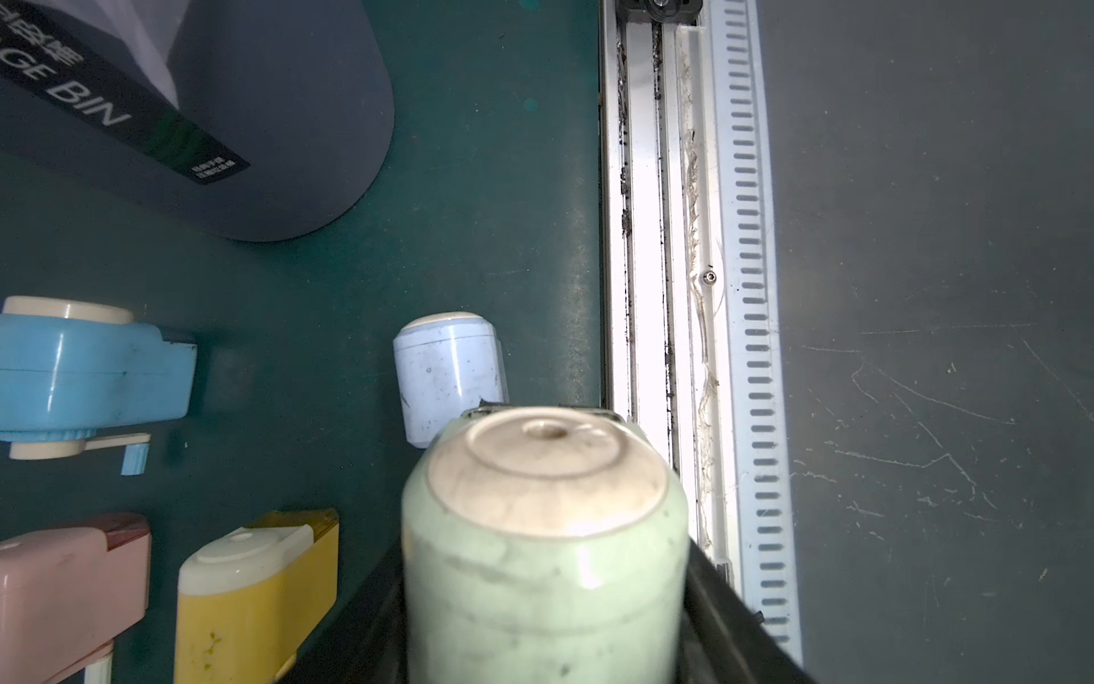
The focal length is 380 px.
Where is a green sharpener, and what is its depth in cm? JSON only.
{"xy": [545, 534], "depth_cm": 5.8}
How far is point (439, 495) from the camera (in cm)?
6.5
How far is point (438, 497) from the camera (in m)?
0.064
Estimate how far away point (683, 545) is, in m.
0.068
